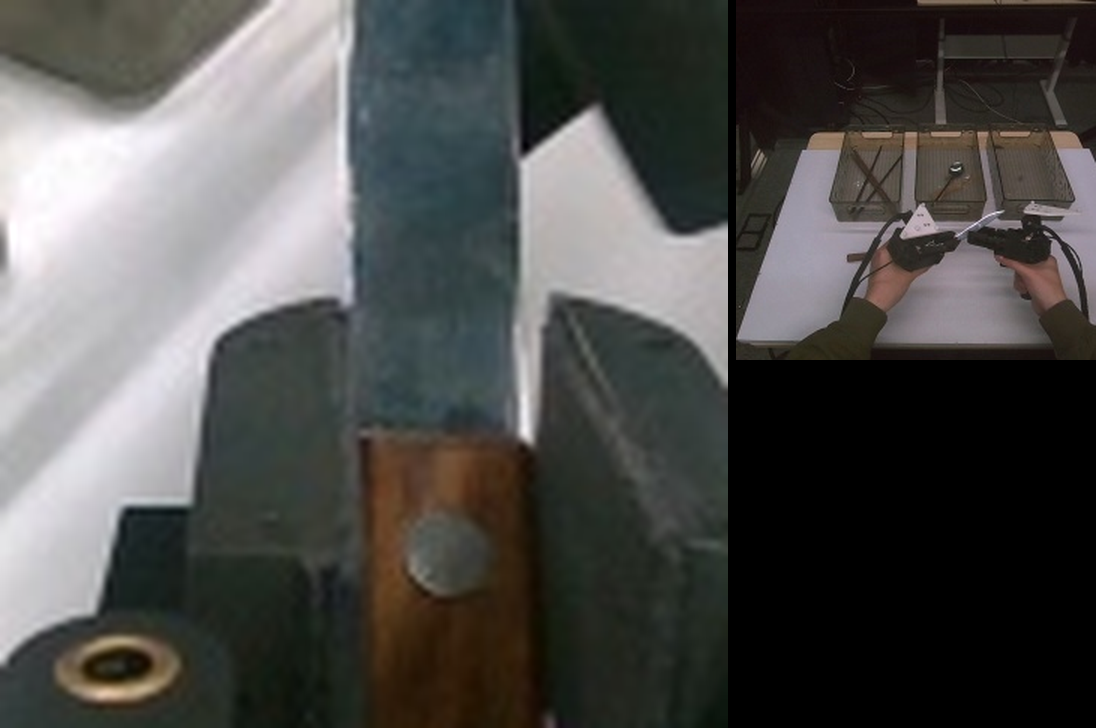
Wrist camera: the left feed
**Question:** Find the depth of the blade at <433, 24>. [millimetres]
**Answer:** 116 millimetres

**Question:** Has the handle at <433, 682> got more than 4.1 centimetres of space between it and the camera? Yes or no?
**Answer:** Yes

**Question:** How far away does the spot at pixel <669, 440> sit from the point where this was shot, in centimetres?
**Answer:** 7.8 centimetres

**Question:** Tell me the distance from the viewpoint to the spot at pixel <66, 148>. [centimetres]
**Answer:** 27.2 centimetres

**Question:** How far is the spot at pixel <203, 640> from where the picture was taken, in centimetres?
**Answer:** 6.6 centimetres

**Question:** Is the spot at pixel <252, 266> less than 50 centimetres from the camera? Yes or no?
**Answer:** Yes

